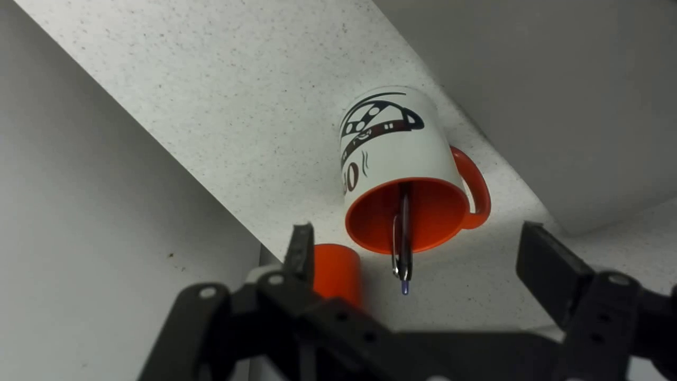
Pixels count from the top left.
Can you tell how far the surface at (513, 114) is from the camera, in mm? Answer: 297 mm
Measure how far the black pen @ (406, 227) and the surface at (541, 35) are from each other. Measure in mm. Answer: 154 mm
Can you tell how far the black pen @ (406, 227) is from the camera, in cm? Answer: 28.1 cm
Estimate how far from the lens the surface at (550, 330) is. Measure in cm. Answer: 38.8 cm
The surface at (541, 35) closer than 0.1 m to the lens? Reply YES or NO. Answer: NO
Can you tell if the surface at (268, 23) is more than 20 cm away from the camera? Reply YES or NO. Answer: YES
